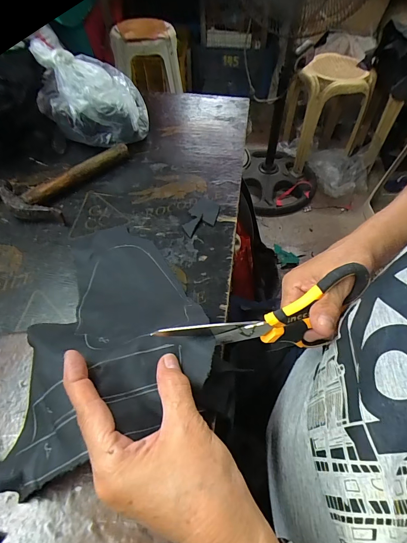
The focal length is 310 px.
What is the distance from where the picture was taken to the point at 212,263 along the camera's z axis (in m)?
0.366

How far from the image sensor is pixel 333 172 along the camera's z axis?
1469mm

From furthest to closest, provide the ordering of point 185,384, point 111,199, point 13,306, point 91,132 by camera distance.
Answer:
point 91,132, point 111,199, point 13,306, point 185,384

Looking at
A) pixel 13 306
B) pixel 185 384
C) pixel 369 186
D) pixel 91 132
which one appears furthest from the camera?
pixel 369 186

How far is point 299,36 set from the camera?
1.002 m

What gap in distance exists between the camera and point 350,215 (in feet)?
4.647

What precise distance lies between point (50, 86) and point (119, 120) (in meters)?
0.158

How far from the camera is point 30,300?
1.106ft

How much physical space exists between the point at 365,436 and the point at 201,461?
0.339 feet

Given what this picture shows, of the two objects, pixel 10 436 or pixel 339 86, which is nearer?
pixel 10 436

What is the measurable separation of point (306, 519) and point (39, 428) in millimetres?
222

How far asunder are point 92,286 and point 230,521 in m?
0.245

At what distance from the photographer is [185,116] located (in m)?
0.569

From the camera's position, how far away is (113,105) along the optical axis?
1.489 feet

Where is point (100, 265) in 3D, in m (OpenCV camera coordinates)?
(-0.118, -0.007, 0.360)

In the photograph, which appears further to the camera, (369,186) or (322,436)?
(369,186)

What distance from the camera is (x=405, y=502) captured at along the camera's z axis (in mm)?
161

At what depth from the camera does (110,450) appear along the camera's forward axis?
0.586 feet

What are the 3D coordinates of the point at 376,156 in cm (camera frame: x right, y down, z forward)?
(81.6, -54.4, 147.9)

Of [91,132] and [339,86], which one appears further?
[339,86]

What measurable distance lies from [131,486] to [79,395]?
0.062m

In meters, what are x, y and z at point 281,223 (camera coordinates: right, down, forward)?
(0.358, -0.223, 1.438)

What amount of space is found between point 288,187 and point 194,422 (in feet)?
4.817
